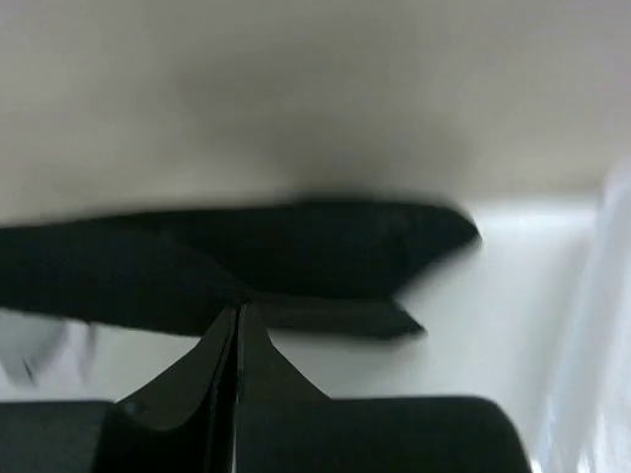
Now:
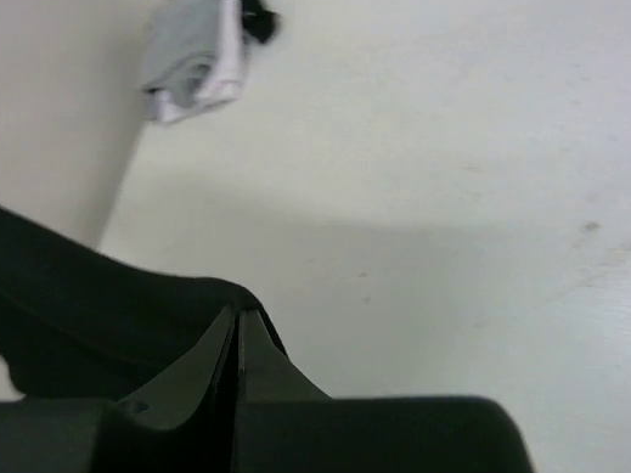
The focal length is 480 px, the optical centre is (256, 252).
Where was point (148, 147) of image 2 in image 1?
out of view
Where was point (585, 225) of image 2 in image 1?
out of view
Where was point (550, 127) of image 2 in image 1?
out of view
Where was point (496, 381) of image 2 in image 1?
out of view
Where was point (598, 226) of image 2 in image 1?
out of view
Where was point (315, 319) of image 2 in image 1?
out of view
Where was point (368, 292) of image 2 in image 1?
out of view
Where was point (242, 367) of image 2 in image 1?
on the gripper
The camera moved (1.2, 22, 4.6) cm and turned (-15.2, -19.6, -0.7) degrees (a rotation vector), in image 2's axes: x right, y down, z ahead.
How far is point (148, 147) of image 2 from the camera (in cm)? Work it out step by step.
Match in image 1: out of view, so can't triangulate
Depth ≈ 85.7 cm
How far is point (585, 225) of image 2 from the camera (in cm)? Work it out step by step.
Match in image 1: out of view, so can't triangulate
Depth ≈ 38.0 cm
